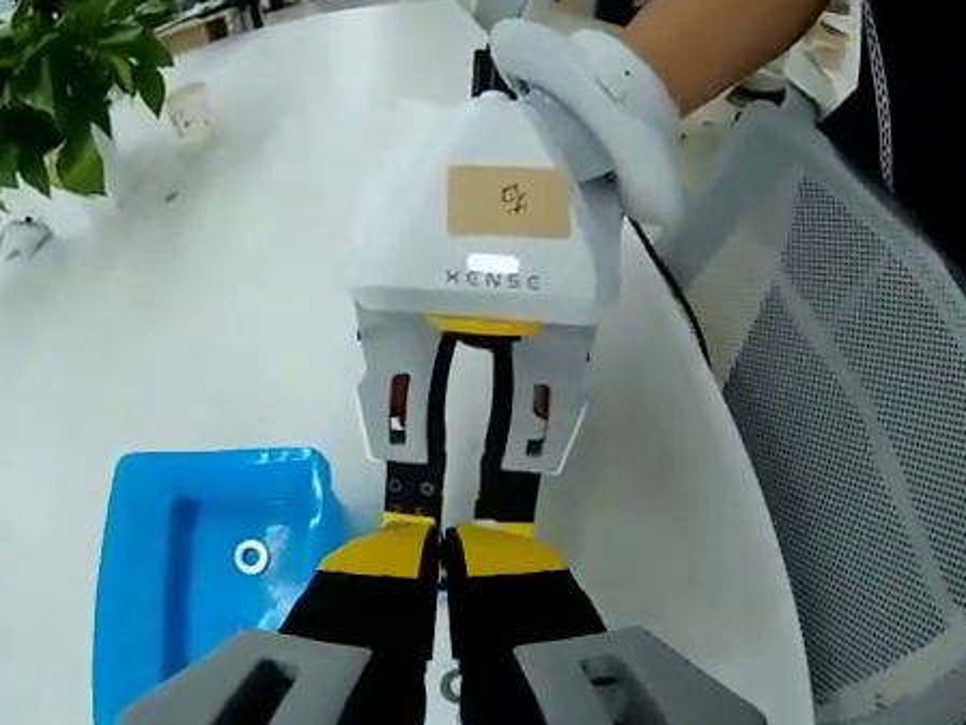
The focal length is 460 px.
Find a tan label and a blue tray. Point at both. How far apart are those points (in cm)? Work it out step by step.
Tan label: pixel (495, 201), depth ≈ 8.9 cm
Blue tray: pixel (218, 534), depth ≈ 21.2 cm
Offset across the image ≈ 19.7 cm
Depth offset = 21.2 − 8.9 = 12.3 cm
Total distance = √(offset across the image² + depth offset²) = √(19.7² + 12.3²) = 23.2 cm
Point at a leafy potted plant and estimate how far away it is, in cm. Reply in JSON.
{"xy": [108, 29], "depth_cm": 30.2}
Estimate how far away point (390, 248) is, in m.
0.09
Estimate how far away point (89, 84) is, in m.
0.33
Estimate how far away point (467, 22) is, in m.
0.96
